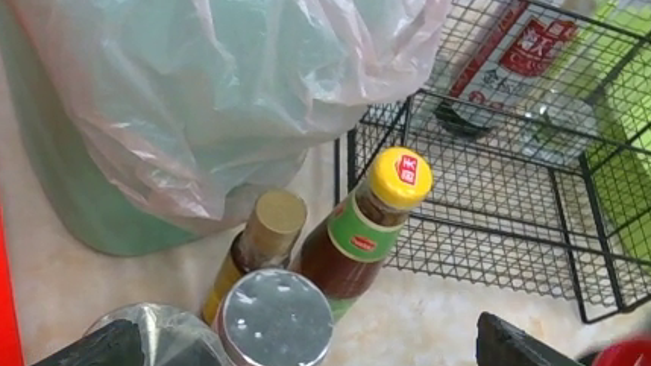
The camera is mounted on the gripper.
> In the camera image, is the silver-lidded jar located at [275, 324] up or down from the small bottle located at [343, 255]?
down
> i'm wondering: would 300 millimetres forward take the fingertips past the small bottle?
yes
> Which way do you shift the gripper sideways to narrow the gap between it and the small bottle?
right
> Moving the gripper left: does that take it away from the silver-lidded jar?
no
